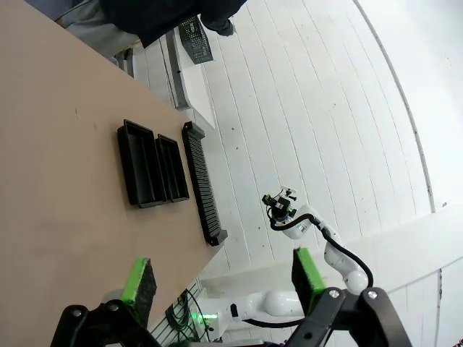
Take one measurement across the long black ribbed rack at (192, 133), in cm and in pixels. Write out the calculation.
Real size ≈ 46.7 cm
Edge pixels: (189, 121), (217, 244)
Size in the image = √((217 - 189)² + (244 - 121)²) = 126 px
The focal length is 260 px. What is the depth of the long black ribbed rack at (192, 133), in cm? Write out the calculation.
Distance = focal length × real size / size in the image = 260 × 46.7 / 126 = 96.4 cm
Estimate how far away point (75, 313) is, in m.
0.083
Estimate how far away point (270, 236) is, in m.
2.055
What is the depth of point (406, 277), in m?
1.741
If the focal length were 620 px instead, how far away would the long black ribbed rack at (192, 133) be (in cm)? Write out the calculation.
Distance = focal length × real size / size in the image = 620 × 46.7 / 126 = 229.8 cm
